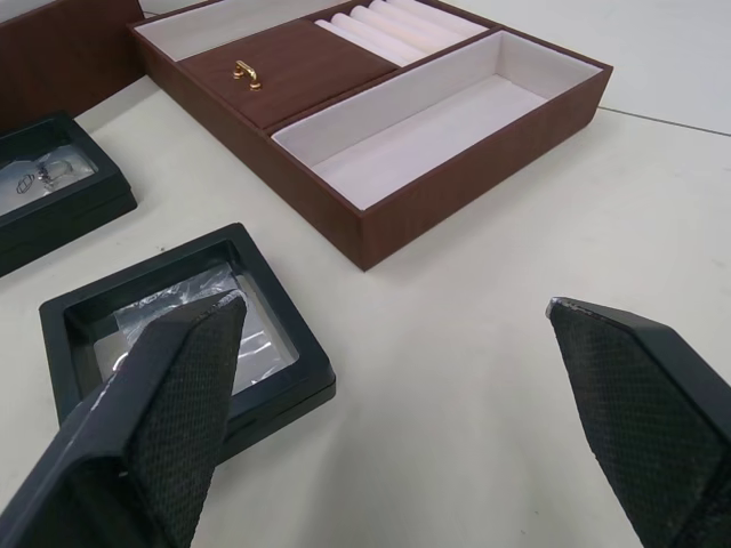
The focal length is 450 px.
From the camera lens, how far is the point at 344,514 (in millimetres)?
111

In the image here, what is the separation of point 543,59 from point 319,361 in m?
0.201

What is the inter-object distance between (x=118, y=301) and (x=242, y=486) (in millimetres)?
76

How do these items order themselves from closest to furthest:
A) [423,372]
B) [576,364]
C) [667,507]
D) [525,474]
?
[667,507] → [576,364] → [525,474] → [423,372]

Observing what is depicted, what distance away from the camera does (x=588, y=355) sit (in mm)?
88

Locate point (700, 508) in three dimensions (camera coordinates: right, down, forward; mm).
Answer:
(46, 32, 60)

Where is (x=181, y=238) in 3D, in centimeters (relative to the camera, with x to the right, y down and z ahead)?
(-7.3, -1.6, 18.1)

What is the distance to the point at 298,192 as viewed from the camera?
17.7cm

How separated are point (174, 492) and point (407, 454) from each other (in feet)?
0.229

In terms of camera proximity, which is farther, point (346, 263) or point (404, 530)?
point (346, 263)

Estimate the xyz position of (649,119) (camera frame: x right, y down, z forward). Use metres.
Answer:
(0.150, -0.082, 0.229)

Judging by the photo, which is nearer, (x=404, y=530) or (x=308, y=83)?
(x=404, y=530)

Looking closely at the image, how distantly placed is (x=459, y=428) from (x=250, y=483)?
5.8 cm

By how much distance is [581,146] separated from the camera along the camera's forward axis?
0.707 ft

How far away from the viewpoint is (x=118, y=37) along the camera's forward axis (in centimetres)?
24.7

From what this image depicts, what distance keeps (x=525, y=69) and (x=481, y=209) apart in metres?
0.106

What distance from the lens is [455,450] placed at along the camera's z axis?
12.0 cm

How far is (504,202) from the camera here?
0.190 metres

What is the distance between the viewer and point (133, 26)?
9.78 inches

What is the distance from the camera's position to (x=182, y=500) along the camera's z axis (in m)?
0.068

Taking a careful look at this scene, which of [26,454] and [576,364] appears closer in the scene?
[576,364]

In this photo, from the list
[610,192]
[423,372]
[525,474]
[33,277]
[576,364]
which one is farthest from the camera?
[610,192]

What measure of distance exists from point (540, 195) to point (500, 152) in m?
0.028
